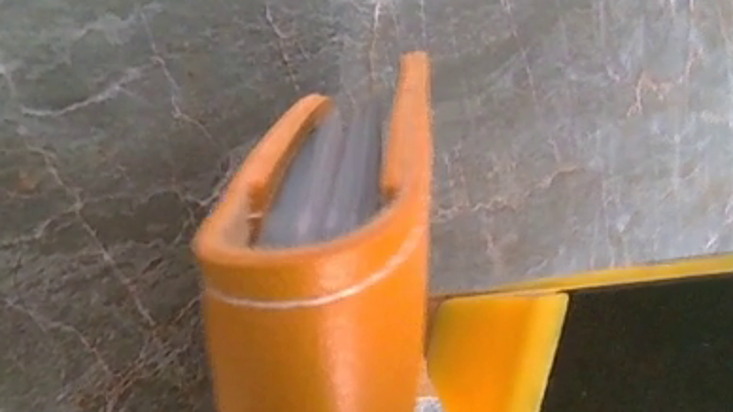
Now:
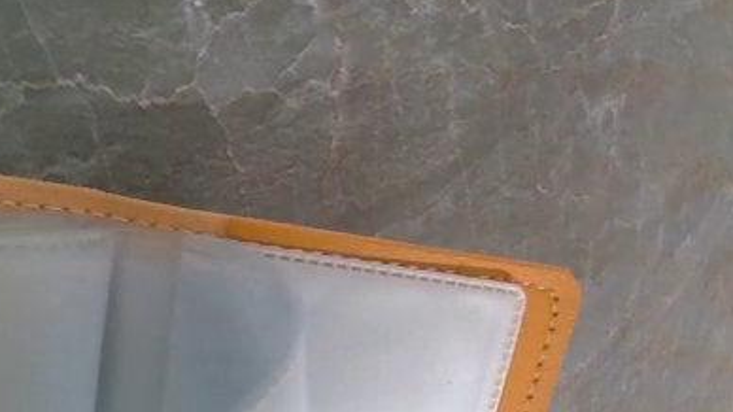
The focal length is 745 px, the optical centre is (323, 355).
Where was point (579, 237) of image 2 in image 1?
[661, 129]
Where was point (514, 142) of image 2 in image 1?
[576, 20]
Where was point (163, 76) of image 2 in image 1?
out of view
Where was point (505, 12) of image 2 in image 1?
out of view
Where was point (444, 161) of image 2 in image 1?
[500, 37]
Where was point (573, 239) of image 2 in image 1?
[655, 131]
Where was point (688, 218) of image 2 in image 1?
out of view
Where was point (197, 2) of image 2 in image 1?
out of view
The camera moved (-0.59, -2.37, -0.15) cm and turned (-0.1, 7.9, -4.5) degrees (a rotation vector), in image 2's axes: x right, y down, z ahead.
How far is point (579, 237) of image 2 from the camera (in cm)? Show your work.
In image 1: (661, 129)
Lens distortion: small
With the camera's turn undone = (661, 129) rotated by (0.1, -7.9, 4.5) degrees = (559, 161)
Shift in y = 161 − 237 = -76 px
Pixels from centre = 161 − 355 = -194 px
Depth = (focal length × move down − pixels from centre × move ahead) ÷ shift = (745 × (-2.37) − (-194) × (-0.15)) ÷ (-76) = (-1765.65 − 29.1) ÷ (-76) = -1794.75 ÷ (-76) = 23.6 cm
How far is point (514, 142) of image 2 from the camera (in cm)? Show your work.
In image 1: (576, 20)
Lens distortion: small
With the camera's turn undone = (576, 20) rotated by (0.1, -7.9, 4.5) degrees = (490, 47)
Shift in y = 47 − 142 = -95 px
Pixels from centre = 47 − 355 = -308 px
Depth = (focal length × move down − pixels from centre × move ahead) ÷ shift = (745 × (-2.37) − (-308) × (-0.15)) ÷ (-95) = (-1765.65 − 46.2) ÷ (-95) = -1811.85 ÷ (-95) = 19.1 cm
